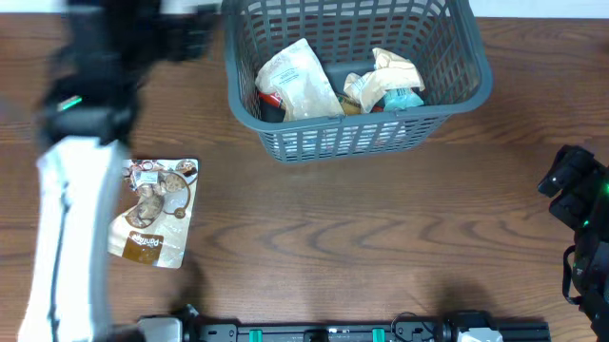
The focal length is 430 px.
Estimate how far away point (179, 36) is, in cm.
54.4
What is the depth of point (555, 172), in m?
0.479
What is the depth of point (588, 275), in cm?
37.6
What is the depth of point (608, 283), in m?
0.339
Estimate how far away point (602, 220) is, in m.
0.356
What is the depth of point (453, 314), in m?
0.714
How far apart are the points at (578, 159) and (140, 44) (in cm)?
49.7
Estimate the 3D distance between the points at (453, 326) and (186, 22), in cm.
60.2
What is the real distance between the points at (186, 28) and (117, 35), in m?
0.109
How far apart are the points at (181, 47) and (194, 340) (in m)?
0.477
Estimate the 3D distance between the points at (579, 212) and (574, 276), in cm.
10.4
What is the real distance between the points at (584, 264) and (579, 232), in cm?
6.2
